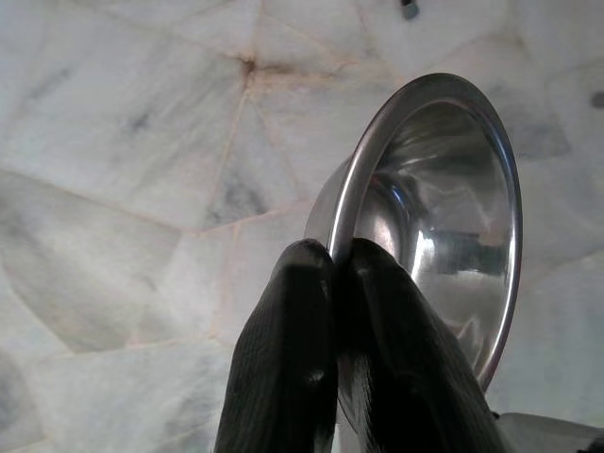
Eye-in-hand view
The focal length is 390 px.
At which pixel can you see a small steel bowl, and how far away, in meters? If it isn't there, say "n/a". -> <444, 216>, 0.18 m
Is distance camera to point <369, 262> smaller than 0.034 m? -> no
